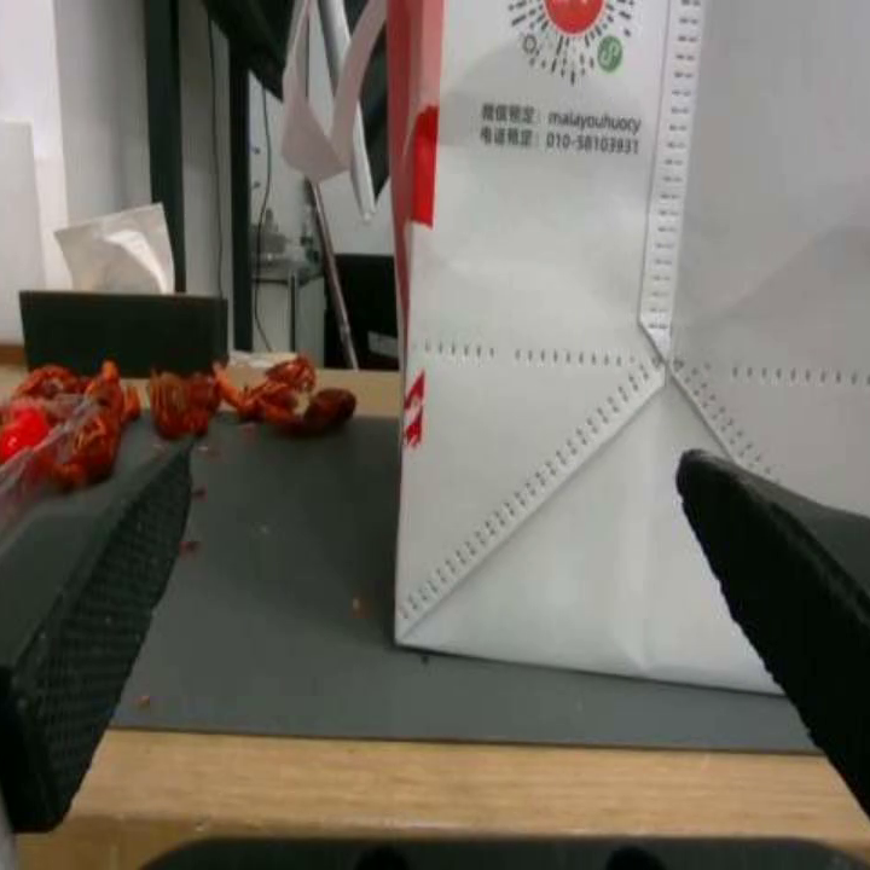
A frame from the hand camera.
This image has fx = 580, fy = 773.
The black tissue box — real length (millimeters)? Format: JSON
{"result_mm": 244}
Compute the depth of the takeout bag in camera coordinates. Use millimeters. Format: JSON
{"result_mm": 214}
